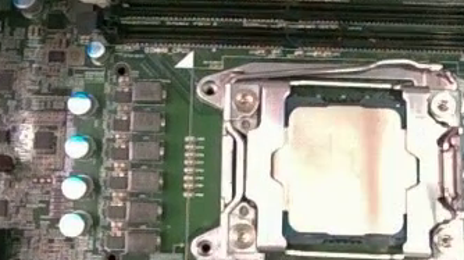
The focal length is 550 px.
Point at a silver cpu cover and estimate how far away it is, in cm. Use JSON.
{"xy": [339, 166], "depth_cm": 18.7}
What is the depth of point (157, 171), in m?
0.189
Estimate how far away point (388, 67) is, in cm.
19.9
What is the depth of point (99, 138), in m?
0.196
